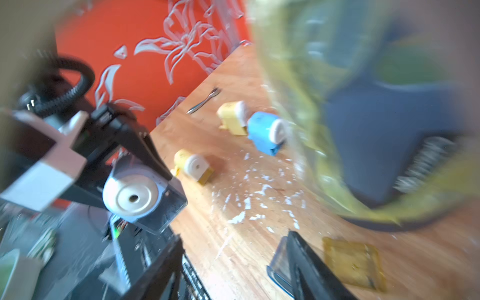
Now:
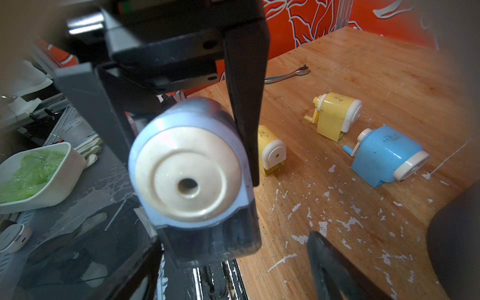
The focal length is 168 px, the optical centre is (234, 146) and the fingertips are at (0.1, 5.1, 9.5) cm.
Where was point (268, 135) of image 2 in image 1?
[185, 155]
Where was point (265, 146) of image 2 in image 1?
[184, 163]
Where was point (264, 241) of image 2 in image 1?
[210, 236]
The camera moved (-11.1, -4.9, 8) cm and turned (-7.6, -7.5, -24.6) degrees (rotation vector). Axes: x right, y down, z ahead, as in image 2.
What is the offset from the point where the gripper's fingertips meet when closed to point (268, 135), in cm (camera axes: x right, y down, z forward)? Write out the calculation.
Same point in image 1: (185, 155)
Lens distortion: small
Corrected for the turn = (185, 155) rotated by (7.6, 7.5, 24.6) degrees = (213, 117)
Shift in x = 213 - 268 = -55 px
Pixels from centre = 213 - 234 = -21 px
Depth = (focal length * move right - pixels from centre * move ahead) / shift = (168 * (-11.1) - (-21) * 8) / (-55) = (-1864.8 - (-168)) / (-55) = -1696.8 / (-55) = 30.9 cm
Right of the camera: about 6.1 cm
Down from the camera: about -1.9 cm
From the fingertips = (right, down, depth) - fingertips = (6.1, -1.9, 30.9) - (0.1, 5.1, 9.5) = (6.0, -7.0, 21.4) cm
Is that point where the fingertips would close? no
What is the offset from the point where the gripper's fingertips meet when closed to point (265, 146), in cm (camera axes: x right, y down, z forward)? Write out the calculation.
Same point in image 1: (184, 163)
Lens distortion: small
Corrected for the turn = (184, 163) rotated by (7.6, 7.5, 24.6) degrees = (209, 124)
Shift in x = 209 - 265 = -56 px
Pixels from centre = 209 - 234 = -25 px
Depth = (focal length * move right - pixels from centre * move ahead) / shift = (168 * (-11.1) - (-25) * 8) / (-56) = (-1864.8 - (-200)) / (-56) = -1664.8 / (-56) = 29.7 cm
Right of the camera = (x - centre x) * depth / focal length = (265 - 234) * 29.7 / 168 = 5.5 cm
Down from the camera = (y - centre y) * depth / focal length = (146 - 146) * 29.7 / 168 = 0.0 cm
From the fingertips = (right, down, depth) - fingertips = (5.5, 0.0, 29.7) - (0.1, 5.1, 9.5) = (5.4, -5.1, 20.2) cm
Is that point where the fingertips would close? no
